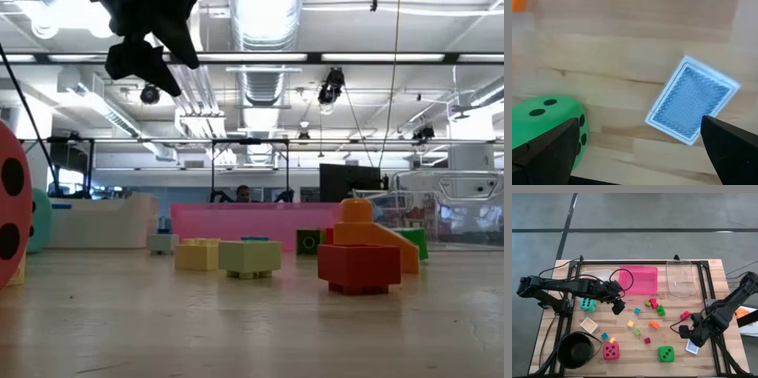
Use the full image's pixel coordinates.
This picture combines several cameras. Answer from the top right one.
Measured along the approach axis, the fingertips are short of the blue card seen at (691, 99) by 10.0 cm.
The lateral shift required before the jaws line up with the blue card seen at (691, 99) is 6.2 cm right.
